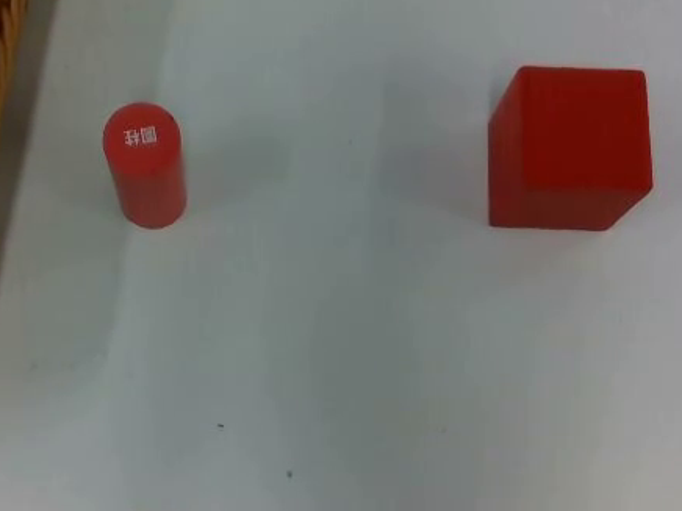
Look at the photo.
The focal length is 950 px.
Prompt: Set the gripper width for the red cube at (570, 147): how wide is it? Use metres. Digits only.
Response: 0.065

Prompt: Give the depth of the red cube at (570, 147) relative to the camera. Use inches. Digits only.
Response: 14.3

